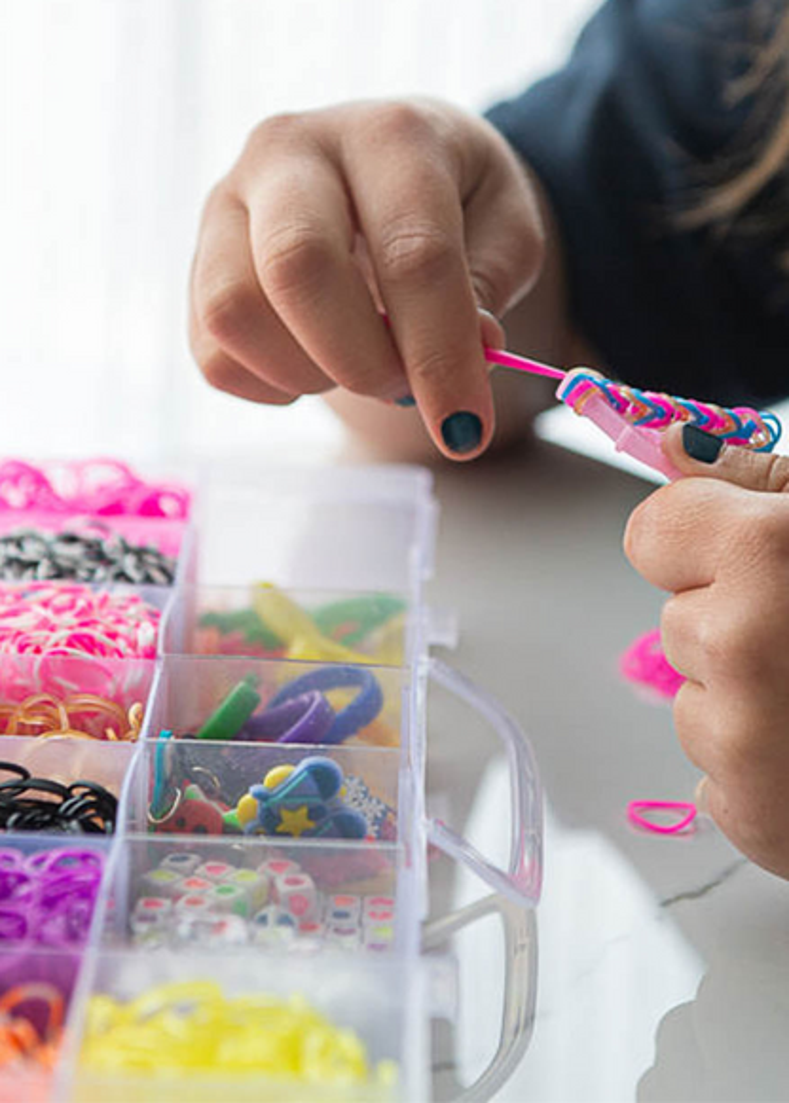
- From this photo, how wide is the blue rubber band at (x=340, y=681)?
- About 2.0 cm
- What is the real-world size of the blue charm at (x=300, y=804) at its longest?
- About 2.2 cm
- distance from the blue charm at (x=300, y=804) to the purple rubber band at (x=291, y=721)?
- About 3.9 cm
